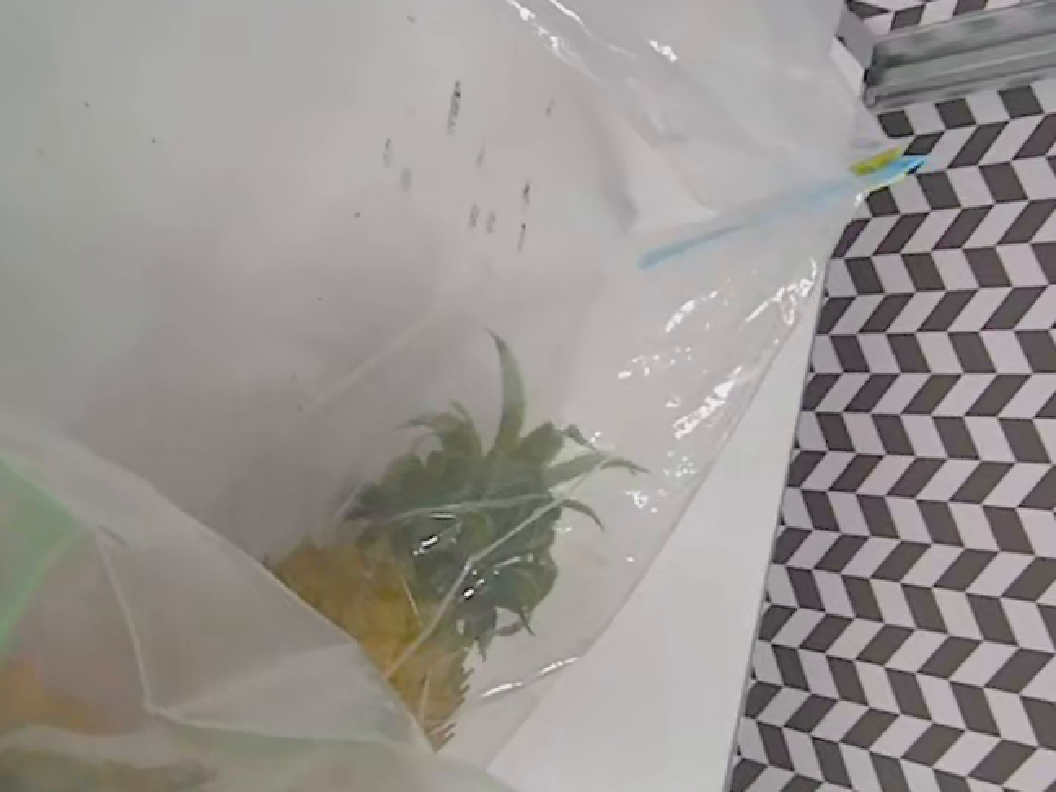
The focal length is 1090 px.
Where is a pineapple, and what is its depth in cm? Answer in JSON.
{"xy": [429, 571], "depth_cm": 37.7}
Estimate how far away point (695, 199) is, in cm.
59.8
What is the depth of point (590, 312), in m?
0.55
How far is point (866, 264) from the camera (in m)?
0.72
